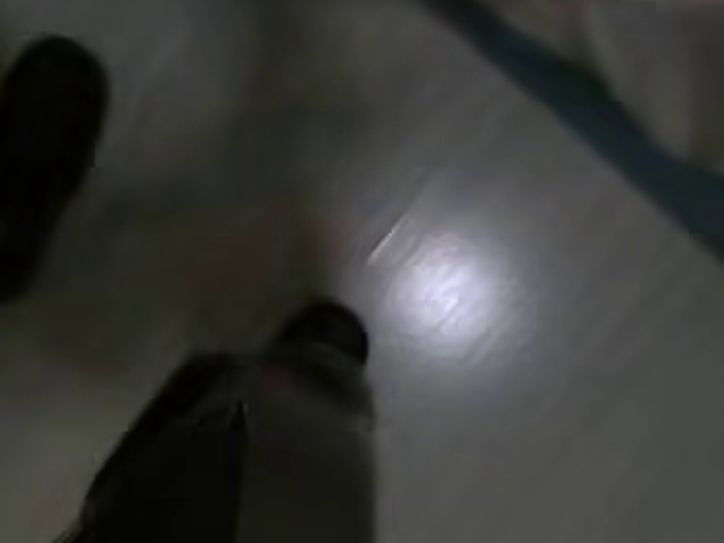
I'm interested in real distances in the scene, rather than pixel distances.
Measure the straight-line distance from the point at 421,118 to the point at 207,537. 20.6 inches
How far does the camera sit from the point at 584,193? 23.7 inches
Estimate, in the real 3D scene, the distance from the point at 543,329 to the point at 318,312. 6.5 inches
